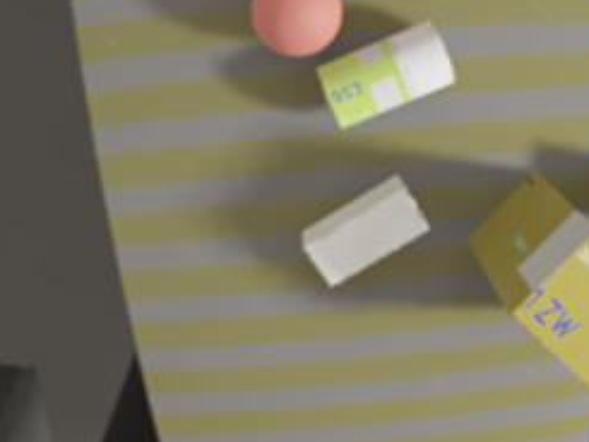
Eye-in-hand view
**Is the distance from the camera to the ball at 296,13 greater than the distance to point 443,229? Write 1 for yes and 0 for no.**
0

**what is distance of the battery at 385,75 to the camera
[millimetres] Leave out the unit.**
304

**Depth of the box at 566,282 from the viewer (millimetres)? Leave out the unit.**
286

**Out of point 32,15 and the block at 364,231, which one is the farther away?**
point 32,15

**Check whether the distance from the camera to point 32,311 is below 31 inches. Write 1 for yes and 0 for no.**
0

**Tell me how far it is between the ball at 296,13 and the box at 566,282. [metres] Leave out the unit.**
0.174

